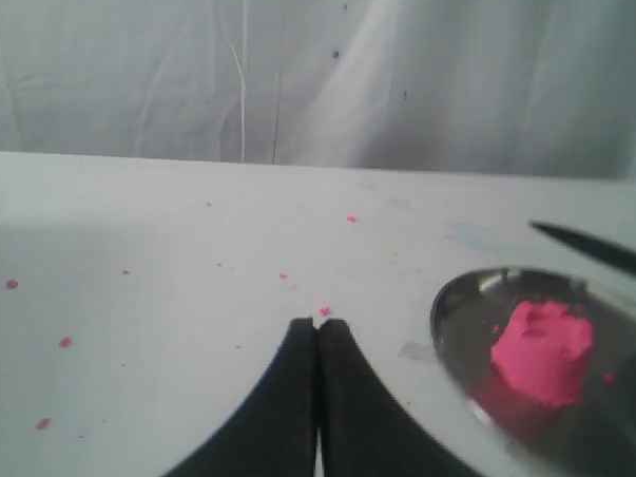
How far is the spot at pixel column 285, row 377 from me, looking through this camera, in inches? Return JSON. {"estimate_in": 3.5}
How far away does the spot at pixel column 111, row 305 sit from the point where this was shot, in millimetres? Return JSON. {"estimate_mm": 429}
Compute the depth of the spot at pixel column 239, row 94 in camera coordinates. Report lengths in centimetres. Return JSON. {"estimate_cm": 75.4}
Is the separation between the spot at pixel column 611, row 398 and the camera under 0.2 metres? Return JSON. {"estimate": false}
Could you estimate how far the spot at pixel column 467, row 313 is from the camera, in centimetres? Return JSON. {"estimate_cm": 48.6}
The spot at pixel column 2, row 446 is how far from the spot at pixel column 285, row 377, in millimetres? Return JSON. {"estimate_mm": 298}
